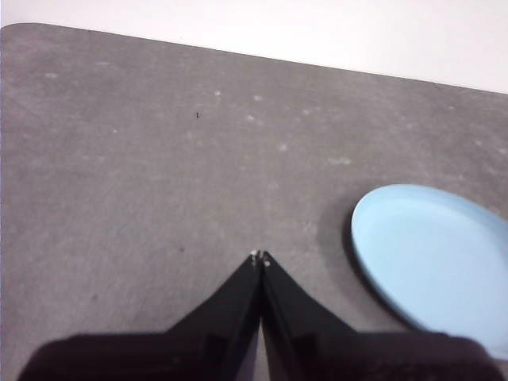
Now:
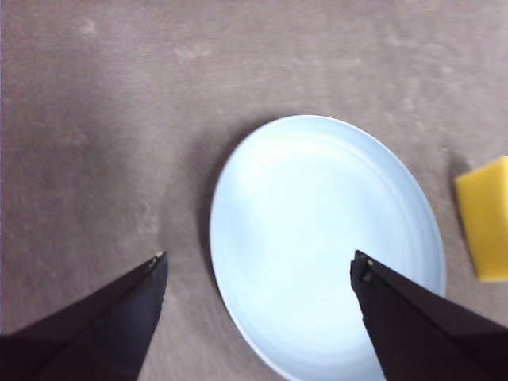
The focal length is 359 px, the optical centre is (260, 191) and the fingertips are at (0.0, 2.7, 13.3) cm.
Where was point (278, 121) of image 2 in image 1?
[396, 185]
